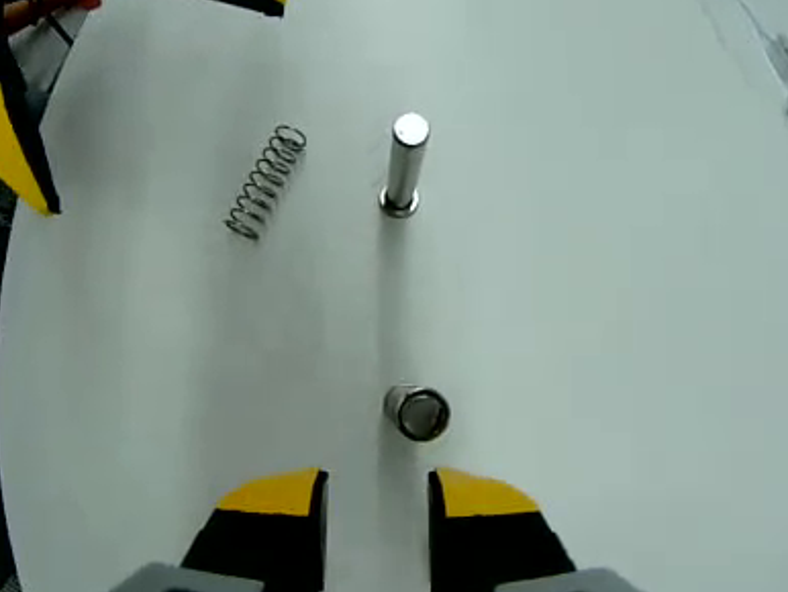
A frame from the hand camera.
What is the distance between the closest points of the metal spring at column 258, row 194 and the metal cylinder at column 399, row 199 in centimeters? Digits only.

4.2

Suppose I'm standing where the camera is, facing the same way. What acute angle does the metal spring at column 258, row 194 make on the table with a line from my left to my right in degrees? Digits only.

68

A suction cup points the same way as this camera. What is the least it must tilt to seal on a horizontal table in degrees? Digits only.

11

